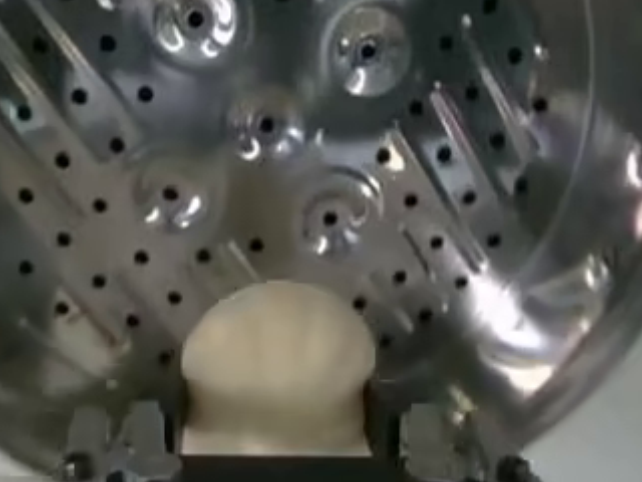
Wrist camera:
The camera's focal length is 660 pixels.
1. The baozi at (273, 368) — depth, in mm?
Around 225 mm.
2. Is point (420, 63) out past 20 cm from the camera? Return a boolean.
True
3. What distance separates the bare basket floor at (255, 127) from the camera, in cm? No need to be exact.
Close to 28 cm.
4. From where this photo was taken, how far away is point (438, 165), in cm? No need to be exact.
Roughly 30 cm.
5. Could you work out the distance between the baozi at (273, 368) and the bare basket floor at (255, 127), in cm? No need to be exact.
Best guess: 11 cm.
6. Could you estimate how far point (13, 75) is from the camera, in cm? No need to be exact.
It's about 26 cm away.
